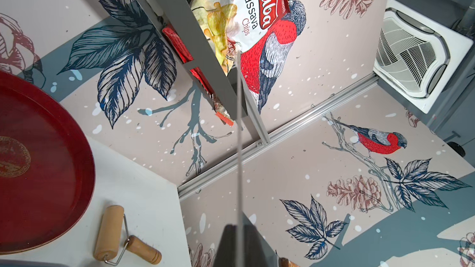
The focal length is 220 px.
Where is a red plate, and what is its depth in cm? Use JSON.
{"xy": [19, 164], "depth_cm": 36.7}
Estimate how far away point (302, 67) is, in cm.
74.0
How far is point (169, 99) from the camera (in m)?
0.628
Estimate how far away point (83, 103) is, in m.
0.518
